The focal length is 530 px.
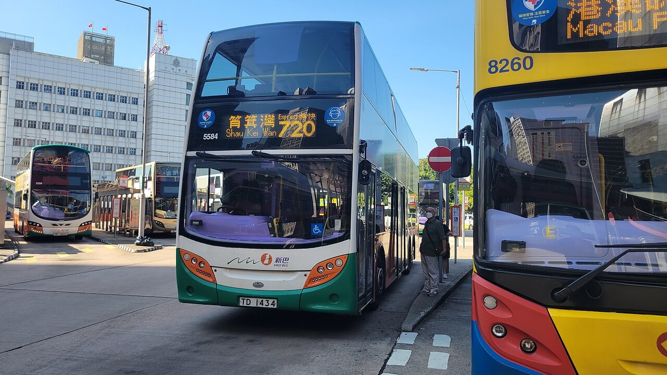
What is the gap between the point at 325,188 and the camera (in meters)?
6.70

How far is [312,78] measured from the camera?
699 cm

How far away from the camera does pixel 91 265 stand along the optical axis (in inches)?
625

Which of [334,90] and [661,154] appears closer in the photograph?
[661,154]

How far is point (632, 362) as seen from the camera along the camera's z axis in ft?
10.6

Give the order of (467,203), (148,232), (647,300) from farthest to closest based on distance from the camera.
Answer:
(467,203) > (148,232) > (647,300)

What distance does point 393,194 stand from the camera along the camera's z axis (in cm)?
1048

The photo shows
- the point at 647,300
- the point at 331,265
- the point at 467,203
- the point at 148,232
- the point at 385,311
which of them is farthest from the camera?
the point at 467,203

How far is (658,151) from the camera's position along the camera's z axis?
135 inches

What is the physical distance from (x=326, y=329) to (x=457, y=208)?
34.1ft

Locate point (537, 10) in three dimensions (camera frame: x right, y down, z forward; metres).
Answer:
(1.48, -1.29, 3.86)

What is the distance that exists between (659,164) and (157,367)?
15.5ft

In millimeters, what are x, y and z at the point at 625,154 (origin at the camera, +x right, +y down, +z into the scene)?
(1926, -215, 3512)

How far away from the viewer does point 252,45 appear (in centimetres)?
737

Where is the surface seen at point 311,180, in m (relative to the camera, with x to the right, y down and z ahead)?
(-0.28, -0.08, 6.73)

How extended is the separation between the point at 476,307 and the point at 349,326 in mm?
4003

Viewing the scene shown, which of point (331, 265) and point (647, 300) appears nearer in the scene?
point (647, 300)

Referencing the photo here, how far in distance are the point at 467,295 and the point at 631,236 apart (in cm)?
775

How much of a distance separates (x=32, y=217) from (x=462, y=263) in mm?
18383

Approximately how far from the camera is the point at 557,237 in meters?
3.61

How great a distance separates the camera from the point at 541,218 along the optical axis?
3689 mm

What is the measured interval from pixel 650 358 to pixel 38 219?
25.0 metres
